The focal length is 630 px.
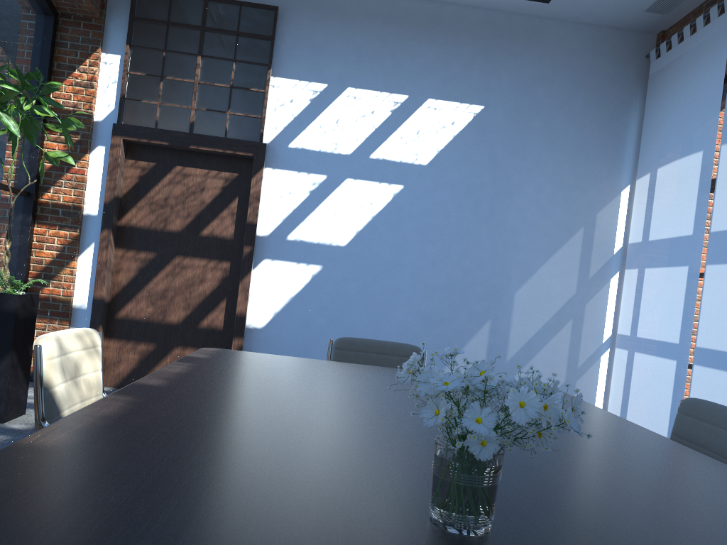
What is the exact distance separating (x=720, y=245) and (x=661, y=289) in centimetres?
80

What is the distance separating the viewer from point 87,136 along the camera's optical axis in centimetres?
575

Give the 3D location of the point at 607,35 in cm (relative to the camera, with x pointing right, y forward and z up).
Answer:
(236, 608, 254)

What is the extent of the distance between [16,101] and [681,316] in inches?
206

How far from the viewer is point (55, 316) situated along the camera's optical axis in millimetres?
5760

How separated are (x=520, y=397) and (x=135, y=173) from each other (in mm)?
5641

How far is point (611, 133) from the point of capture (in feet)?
20.0

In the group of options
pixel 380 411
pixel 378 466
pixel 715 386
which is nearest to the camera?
pixel 378 466

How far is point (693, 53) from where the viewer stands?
17.3 ft

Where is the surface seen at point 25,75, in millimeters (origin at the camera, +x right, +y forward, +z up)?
(-2337, 4355, 1538)

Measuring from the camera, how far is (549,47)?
6.05 metres

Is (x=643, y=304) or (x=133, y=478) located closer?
(x=133, y=478)

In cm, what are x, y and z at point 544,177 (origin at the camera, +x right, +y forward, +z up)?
(174, 607, 116)

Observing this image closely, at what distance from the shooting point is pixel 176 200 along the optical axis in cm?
591

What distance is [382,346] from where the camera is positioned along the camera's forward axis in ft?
11.6

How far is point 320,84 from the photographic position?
5921 mm

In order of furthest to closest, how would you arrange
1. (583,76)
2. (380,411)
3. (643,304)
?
(583,76) > (643,304) > (380,411)

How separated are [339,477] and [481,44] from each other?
5616 millimetres

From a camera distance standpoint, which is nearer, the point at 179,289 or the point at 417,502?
the point at 417,502

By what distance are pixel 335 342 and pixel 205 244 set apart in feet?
9.45

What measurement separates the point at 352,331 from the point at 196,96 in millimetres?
2610

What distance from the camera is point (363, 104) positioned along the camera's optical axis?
5949 millimetres

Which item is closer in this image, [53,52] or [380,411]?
[380,411]
